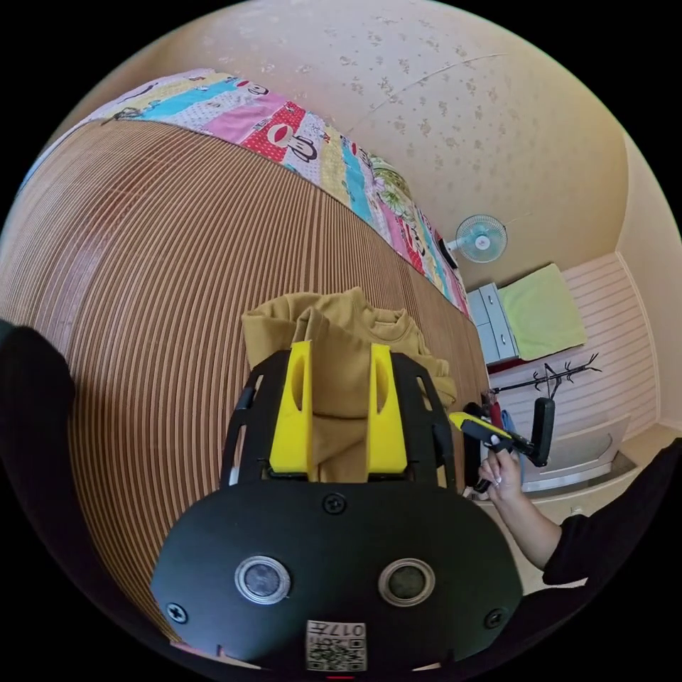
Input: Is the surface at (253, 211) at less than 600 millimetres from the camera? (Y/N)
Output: Y.
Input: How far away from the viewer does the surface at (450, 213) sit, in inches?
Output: 45 inches.
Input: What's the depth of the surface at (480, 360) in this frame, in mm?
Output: 1020 millimetres.
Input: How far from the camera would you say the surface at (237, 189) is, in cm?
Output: 23 centimetres.
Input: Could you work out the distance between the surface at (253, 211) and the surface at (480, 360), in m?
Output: 1.25 metres.
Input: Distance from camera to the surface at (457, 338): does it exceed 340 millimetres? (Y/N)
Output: Y.
